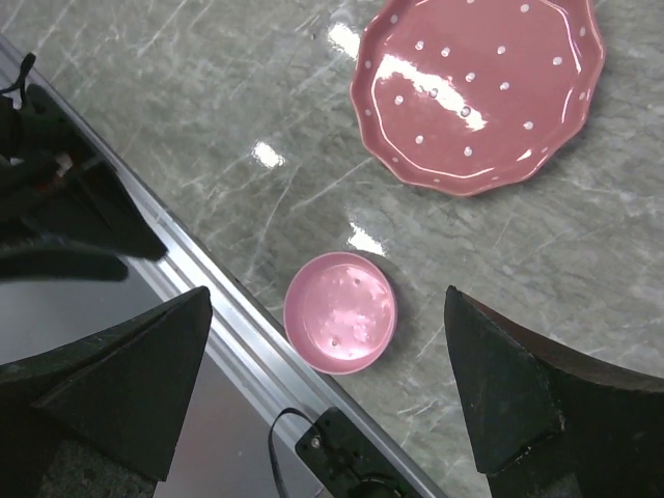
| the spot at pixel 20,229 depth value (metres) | 0.227 |
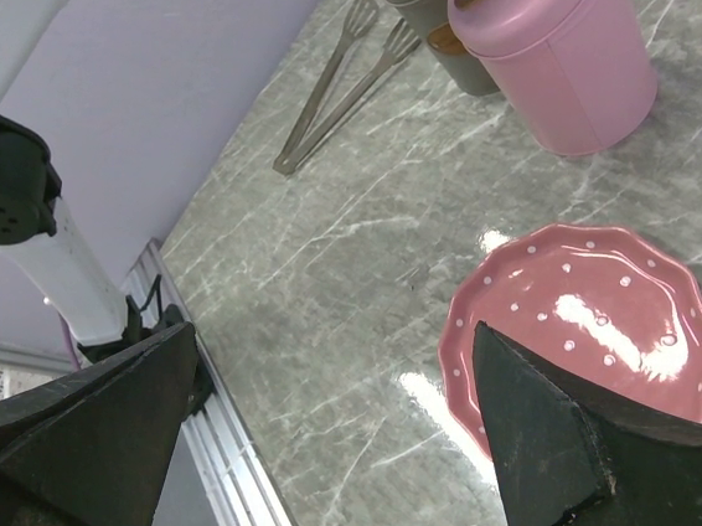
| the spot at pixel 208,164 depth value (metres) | 0.893 |
